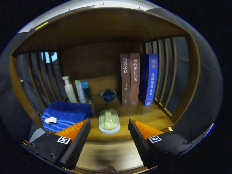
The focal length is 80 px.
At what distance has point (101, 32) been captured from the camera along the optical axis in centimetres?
25.4

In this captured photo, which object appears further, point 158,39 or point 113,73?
point 113,73

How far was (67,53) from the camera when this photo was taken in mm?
407

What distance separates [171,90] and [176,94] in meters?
0.577

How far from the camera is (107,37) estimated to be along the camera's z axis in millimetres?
325

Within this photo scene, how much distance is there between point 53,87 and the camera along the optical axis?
353mm

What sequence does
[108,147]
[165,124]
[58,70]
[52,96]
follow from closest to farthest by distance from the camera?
1. [108,147]
2. [165,124]
3. [52,96]
4. [58,70]

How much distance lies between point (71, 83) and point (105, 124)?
0.413m

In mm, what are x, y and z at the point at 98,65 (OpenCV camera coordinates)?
(-107, -150, 463)

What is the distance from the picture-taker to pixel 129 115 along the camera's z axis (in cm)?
31.5

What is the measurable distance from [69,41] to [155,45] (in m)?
0.463

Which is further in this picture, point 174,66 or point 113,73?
point 113,73

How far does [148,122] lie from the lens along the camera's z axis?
264 millimetres

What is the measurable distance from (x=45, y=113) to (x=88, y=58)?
1.361ft

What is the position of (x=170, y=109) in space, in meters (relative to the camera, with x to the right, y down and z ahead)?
(0.669, 0.298, 0.762)

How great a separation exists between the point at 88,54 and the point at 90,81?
0.195 meters

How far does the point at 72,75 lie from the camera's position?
473mm

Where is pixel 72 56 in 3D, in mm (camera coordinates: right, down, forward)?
(-278, -231, 422)

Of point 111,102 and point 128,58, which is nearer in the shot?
point 128,58

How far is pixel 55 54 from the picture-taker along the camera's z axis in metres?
0.372

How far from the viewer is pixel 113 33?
0.279 meters

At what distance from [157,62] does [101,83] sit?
0.362 meters

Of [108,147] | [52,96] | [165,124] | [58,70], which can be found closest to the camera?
[108,147]
